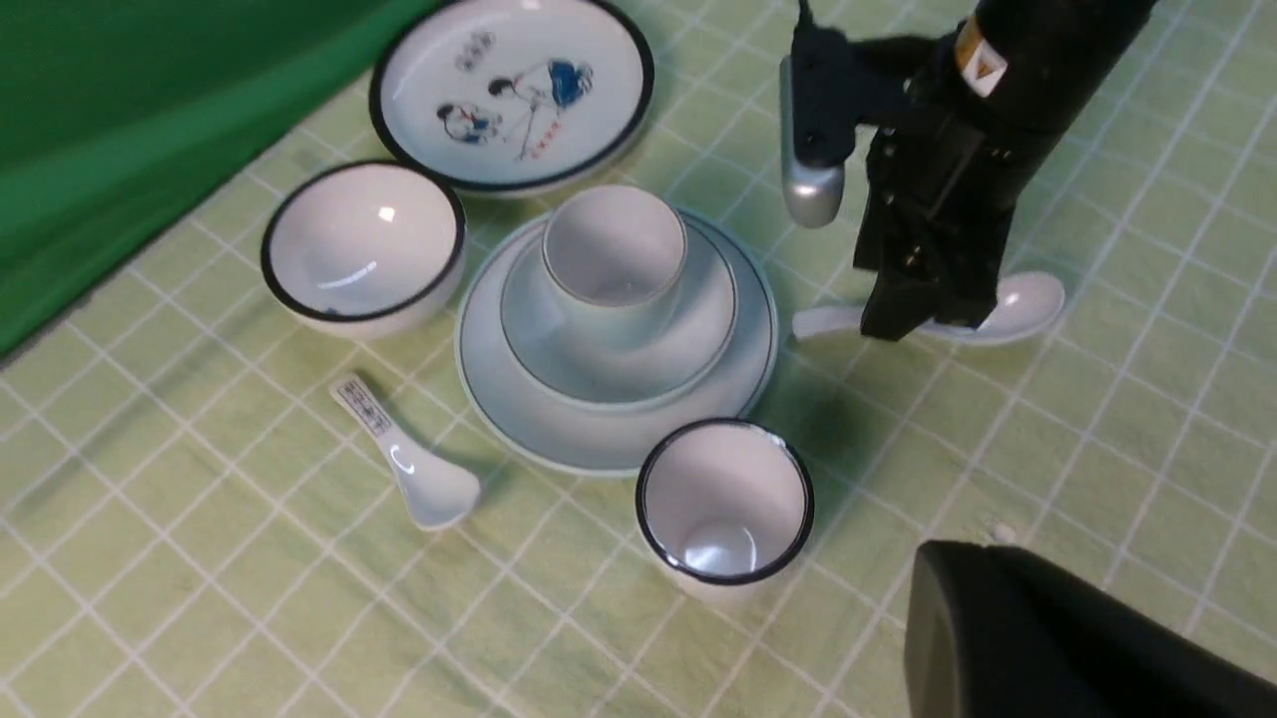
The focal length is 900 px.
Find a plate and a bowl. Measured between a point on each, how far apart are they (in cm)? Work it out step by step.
Plate: pixel (512, 81), depth ≈ 62.6 cm
Bowl: pixel (365, 230), depth ≈ 53.4 cm
Gap in the image plane ≈ 13.9 cm
Depth gap = 62.6 − 53.4 = 9.2 cm
Total distance = √(gap in the image plane² + depth gap²) = √(13.9² + 9.2²) = 16.7 cm
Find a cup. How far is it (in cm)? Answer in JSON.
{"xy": [724, 497], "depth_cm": 44.1}
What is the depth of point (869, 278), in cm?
53.7
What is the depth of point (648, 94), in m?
0.59
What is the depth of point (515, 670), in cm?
42.9
